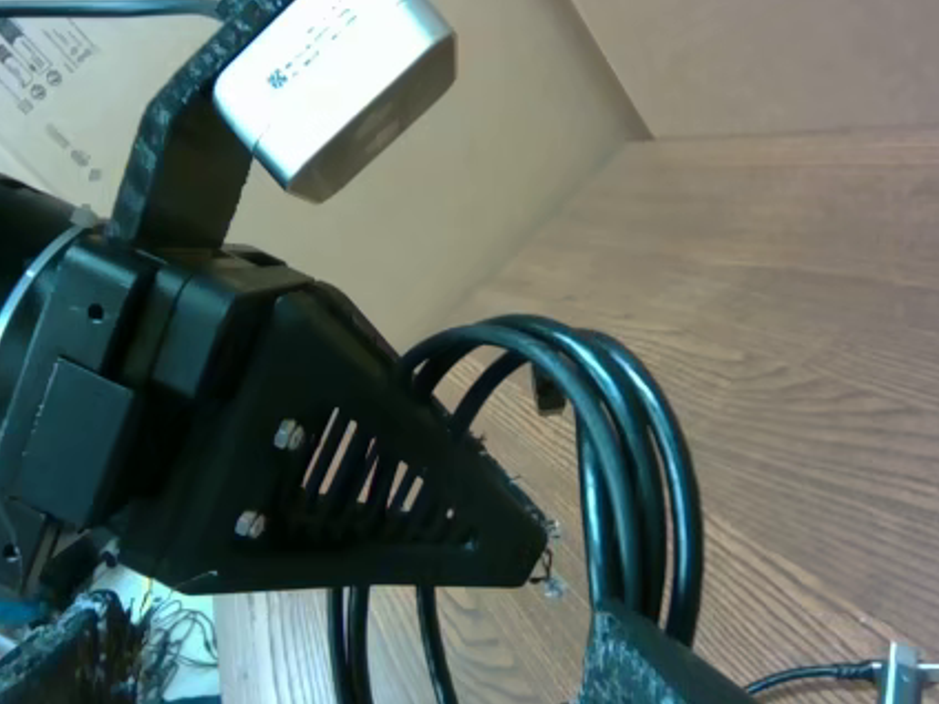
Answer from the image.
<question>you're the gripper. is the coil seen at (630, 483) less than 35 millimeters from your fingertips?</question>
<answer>No</answer>
